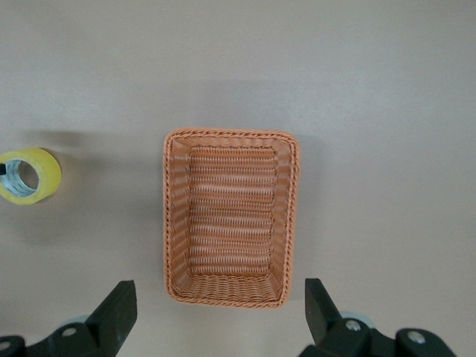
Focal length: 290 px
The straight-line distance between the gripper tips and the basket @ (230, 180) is 0.418 m.
